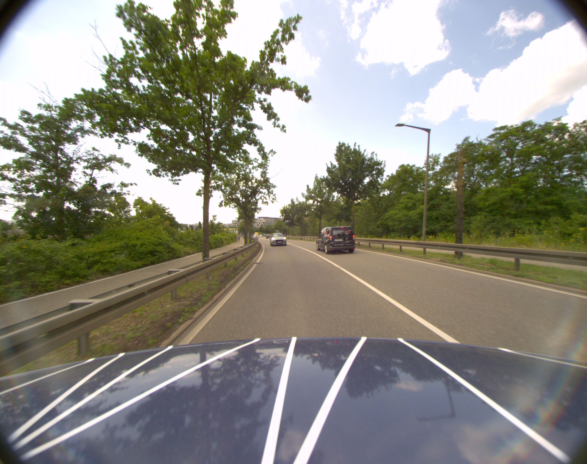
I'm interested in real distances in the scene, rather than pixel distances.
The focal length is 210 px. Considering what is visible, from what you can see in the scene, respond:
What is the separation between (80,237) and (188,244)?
591 cm

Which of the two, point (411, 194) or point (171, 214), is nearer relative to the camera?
point (171, 214)

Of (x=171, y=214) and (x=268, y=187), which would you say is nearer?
(x=171, y=214)

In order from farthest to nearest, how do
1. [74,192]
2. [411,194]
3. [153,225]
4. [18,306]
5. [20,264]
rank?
[411,194]
[153,225]
[74,192]
[20,264]
[18,306]

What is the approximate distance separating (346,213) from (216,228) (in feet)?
115

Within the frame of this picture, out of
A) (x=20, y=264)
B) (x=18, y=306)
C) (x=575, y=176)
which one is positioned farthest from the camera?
(x=575, y=176)

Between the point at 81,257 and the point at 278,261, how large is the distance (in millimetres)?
7877

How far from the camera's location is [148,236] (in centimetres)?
1019

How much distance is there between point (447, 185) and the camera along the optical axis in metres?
27.0

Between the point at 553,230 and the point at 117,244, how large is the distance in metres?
24.0

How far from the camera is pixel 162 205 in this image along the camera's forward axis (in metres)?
14.6

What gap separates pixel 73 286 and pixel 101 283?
832mm

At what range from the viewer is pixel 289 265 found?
1039 cm

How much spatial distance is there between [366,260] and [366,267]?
2106 millimetres

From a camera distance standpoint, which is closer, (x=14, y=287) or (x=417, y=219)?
(x=14, y=287)

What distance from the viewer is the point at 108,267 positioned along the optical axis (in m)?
7.35

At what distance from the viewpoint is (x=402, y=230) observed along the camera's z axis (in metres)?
25.5

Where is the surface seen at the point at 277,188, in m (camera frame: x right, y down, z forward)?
(-1.86, -5.05, 22.58)

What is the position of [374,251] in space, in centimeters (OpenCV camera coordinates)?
(545, 117, 1414)

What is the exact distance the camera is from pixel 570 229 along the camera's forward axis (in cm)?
1257

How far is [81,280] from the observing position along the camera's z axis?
21.1 ft

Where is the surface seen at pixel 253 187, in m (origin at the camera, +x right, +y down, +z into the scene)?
(-3.56, -4.03, 17.93)

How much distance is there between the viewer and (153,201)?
1436 centimetres
